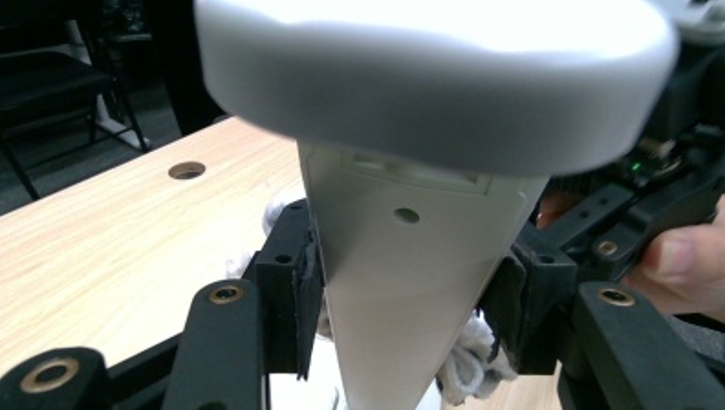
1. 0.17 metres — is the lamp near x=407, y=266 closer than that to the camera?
Yes.
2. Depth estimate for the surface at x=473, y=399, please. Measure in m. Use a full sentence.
The range from the camera to the surface at x=473, y=399 is 0.311 metres.
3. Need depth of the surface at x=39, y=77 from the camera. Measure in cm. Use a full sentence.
The distance from the camera to the surface at x=39, y=77 is 128.4 centimetres.
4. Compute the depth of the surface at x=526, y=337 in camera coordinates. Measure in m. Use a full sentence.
The range from the camera to the surface at x=526, y=337 is 0.081 metres.
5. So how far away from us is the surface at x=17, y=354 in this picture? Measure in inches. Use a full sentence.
Along the camera's viewing axis, the surface at x=17, y=354 is 12.5 inches out.
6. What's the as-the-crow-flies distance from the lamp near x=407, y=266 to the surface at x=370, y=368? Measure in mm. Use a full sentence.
From the lamp near x=407, y=266 to the surface at x=370, y=368 it is 103 millimetres.
